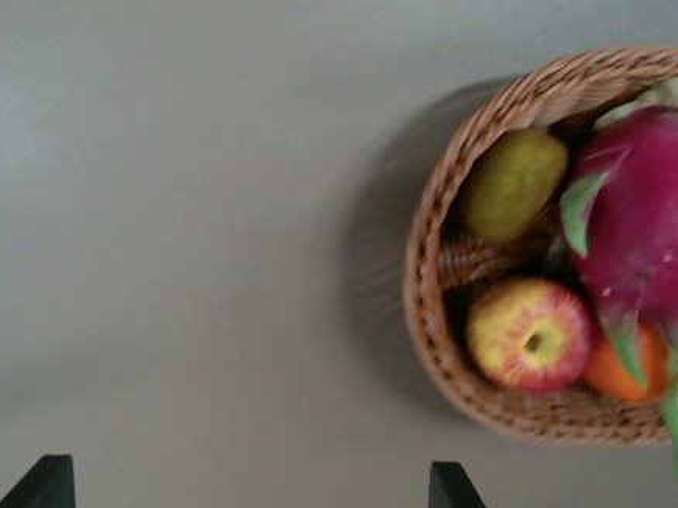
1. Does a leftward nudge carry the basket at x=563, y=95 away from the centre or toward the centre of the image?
toward the centre
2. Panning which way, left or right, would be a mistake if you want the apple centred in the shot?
left
